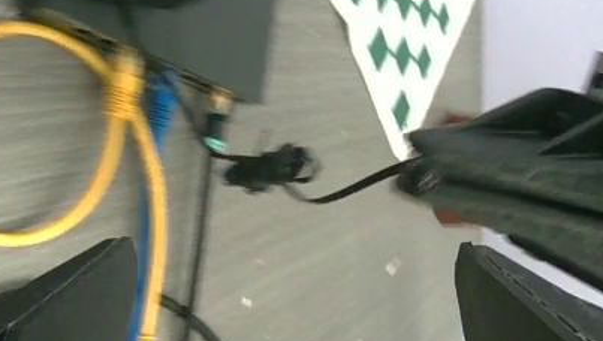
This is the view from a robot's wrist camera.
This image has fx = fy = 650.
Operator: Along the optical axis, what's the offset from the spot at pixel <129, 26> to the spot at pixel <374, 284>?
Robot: about 11.7 inches
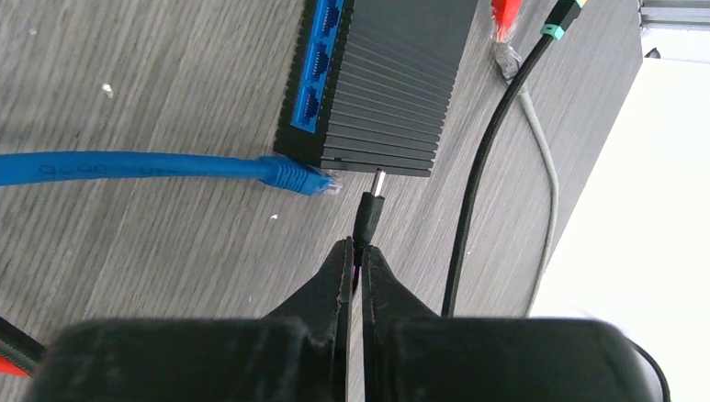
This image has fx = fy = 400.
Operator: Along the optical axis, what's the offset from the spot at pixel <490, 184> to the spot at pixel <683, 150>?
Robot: about 5.7 inches
